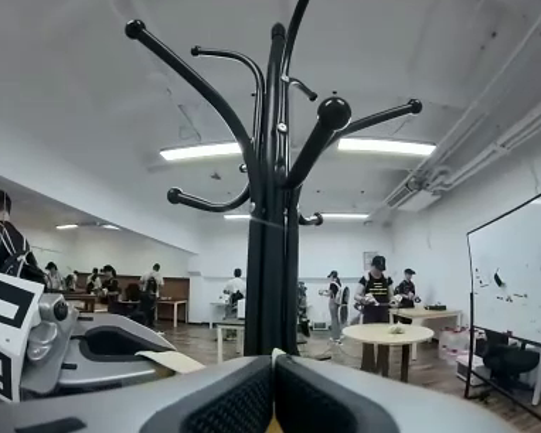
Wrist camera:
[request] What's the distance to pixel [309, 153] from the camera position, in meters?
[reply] About 0.157 meters
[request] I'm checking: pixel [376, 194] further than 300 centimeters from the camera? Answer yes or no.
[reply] Yes
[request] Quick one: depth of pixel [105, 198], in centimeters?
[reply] About 293.3 centimeters
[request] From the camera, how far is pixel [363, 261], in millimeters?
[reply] About 5165 millimeters
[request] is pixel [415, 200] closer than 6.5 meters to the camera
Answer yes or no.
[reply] Yes
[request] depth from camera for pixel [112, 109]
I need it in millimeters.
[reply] About 2588 millimeters
